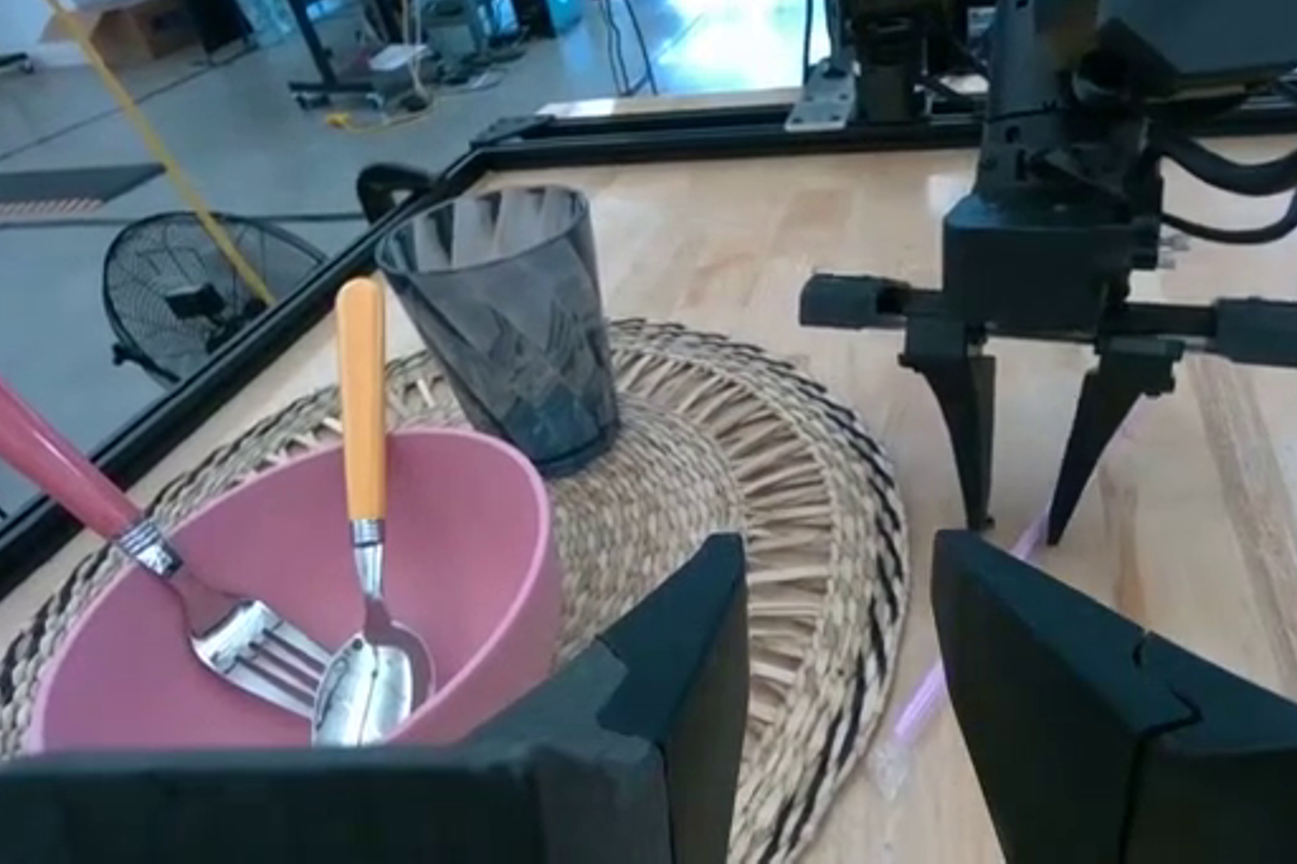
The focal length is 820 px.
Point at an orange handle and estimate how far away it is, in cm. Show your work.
Pixel: (360, 302)
Edges: (360, 279), (360, 518)
Apparent span = 518 - 279 = 239 px
Real span ≈ 9.2 cm
Depth = focal length × real span / apparent span = 820 × 9.2 / 239 = 31.6 cm
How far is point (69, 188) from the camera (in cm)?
355.0
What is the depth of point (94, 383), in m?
2.272
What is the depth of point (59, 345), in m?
2.486
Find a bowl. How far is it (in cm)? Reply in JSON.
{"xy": [130, 698], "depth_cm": 25.4}
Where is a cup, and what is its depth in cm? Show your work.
Pixel: (490, 269)
Edges: (429, 347), (604, 321)
Apparent span = √((604 - 429)² + (347 - 321)²) = 177 px
Real span ≈ 7.4 cm
Depth = focal length × real span / apparent span = 820 × 7.4 / 177 = 34.3 cm
